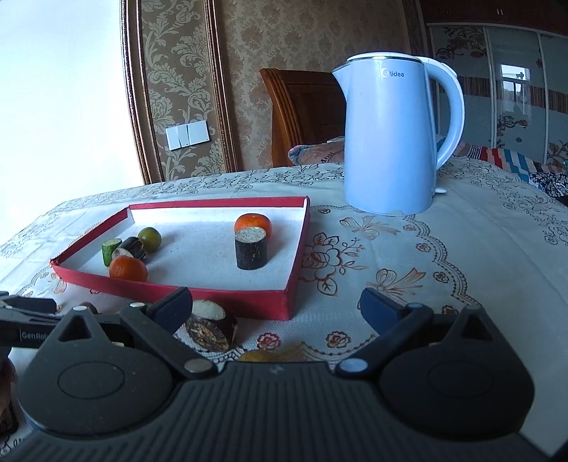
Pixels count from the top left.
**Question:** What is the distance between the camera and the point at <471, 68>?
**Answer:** Depth: 212.6cm.

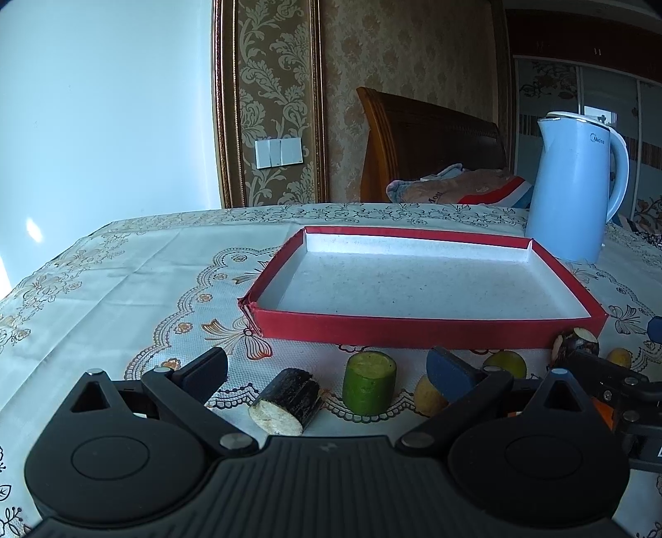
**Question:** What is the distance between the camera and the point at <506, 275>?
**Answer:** Depth: 32.9cm.

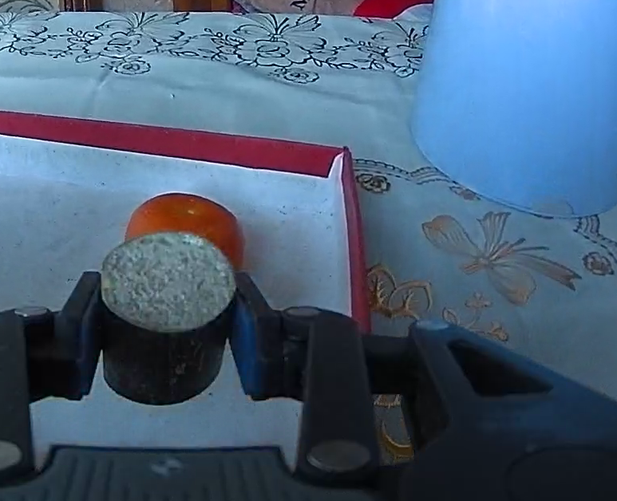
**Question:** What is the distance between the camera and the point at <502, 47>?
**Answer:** Depth: 27.5cm.

